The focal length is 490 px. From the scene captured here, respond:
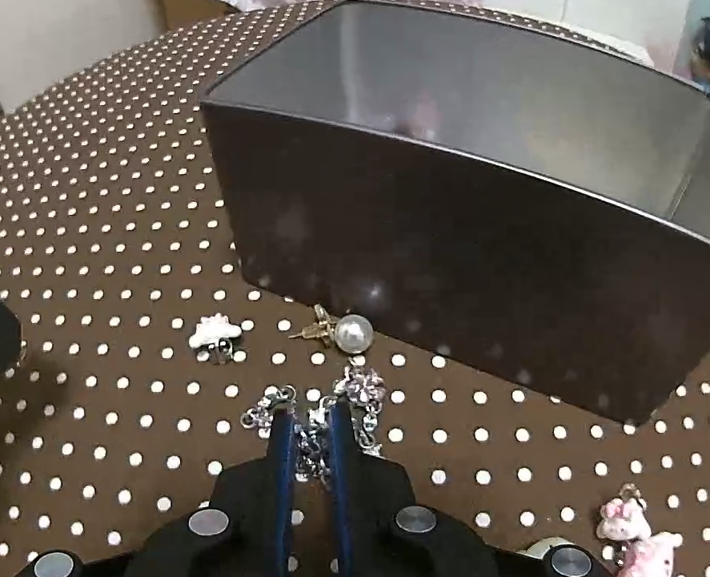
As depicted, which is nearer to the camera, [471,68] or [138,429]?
[138,429]

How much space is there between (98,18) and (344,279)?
952 millimetres

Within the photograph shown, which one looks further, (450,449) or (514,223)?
(450,449)

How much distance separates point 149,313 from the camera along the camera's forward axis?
0.16 m

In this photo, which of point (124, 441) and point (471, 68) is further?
point (471, 68)

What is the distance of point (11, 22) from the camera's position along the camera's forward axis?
594mm

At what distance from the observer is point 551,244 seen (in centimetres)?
10.0

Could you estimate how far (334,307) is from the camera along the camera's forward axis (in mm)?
152

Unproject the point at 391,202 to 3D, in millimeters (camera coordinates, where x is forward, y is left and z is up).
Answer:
(112, -8, 20)

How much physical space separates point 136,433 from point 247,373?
38 mm

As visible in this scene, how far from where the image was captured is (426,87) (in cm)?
18.3

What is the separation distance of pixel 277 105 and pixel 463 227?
0.205 feet

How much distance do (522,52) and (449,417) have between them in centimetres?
12.6

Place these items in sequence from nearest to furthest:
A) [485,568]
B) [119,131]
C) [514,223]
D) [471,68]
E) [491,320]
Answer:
[485,568] → [514,223] → [491,320] → [471,68] → [119,131]

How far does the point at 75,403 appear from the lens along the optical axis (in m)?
0.13

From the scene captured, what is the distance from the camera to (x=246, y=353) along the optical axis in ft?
0.48

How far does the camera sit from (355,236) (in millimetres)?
126

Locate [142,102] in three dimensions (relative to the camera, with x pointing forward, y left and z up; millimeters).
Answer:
(261, 124, 113)

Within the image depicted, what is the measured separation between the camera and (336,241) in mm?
130

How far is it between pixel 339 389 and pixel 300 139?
6.9 cm

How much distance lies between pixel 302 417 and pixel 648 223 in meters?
0.10

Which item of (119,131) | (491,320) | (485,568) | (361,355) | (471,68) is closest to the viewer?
(485,568)

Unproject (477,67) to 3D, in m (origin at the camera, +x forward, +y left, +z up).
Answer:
(0.168, -0.047, 0.082)
